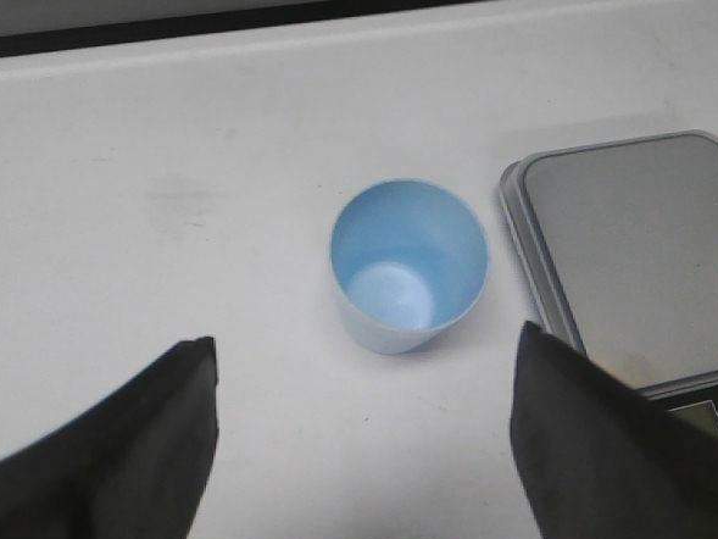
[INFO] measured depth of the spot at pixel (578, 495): 0.09 m.
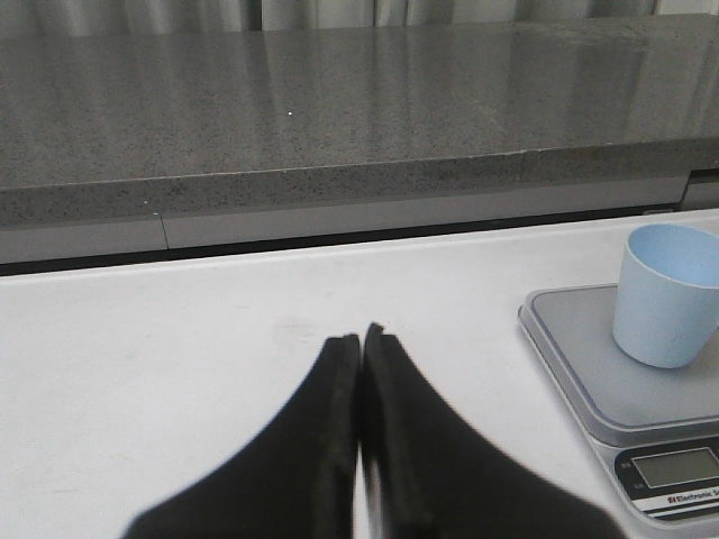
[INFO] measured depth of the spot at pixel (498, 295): 0.53 m.
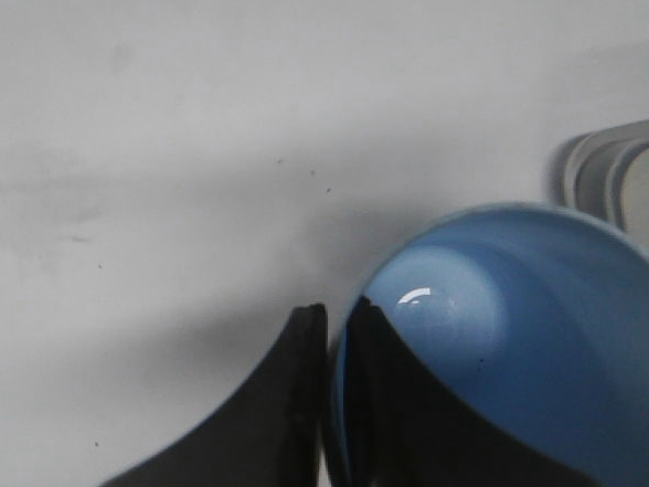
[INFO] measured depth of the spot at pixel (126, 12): 0.20 m.
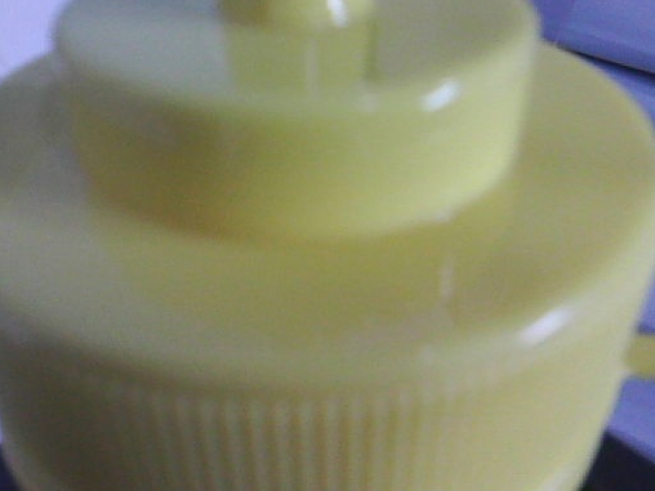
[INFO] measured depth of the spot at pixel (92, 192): 0.07 m.
